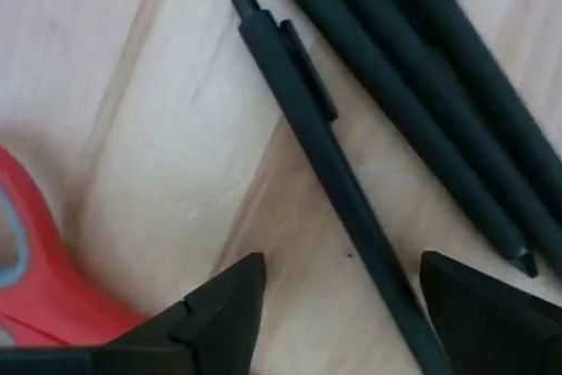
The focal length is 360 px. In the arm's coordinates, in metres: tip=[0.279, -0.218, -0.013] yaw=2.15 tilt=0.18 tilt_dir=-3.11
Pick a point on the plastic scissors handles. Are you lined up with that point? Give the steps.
Plastic scissors handles: at (1, 264)
Spot straight below the gripper: (339, 264)
Gap right in the picture ≈ -0.092 m
Gap up in the picture ≈ 0.005 m
Picture right, in the arm's axes = (cos(yaw), sin(yaw)) = (cos(2.15), sin(2.15)) = (-0.547, 0.837)
Picture up, in the arm's axes = (-sin(yaw), cos(yaw)) = (-0.837, -0.547)
Move = gap right × picture right + gap up × picture up = -0.092 × (-0.547, 0.837) + 0.005 × (-0.837, -0.547) = (0.046, -0.080) m
Goal = tip + move = (0.279, -0.218) + (0.046, -0.080) = (0.325, -0.298) m
Length of the move = √(0.046² + (-0.080)²) = 0.092 m
Lined up (within 0.02 m)? 0.092 ≥ 0.02, so no
